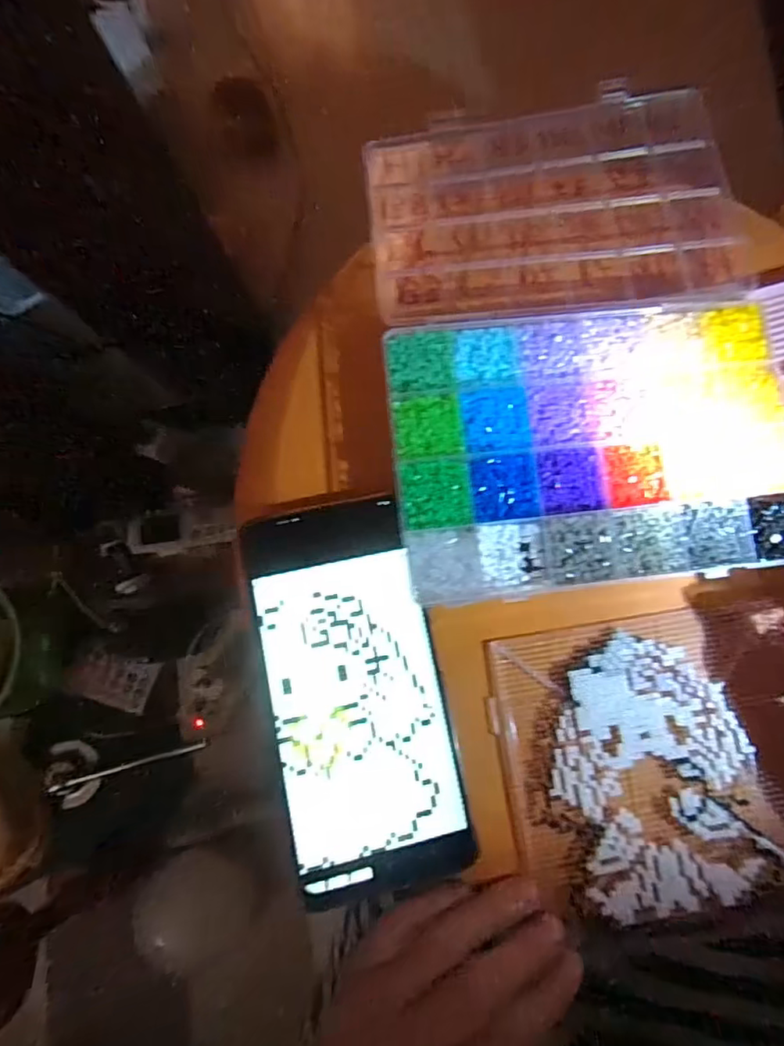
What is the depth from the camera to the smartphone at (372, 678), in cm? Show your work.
Edge pixels: (312, 506), (393, 891)
Real size across the line of sight ≈ 17.4 cm
Size in the image = √((393 − 312)² + (891 − 506)²) = 393 px
Focal length ≈ 560 px
Depth = focal length × real size / size in the image = 560 × 17.4 / 393 = 24.8 cm
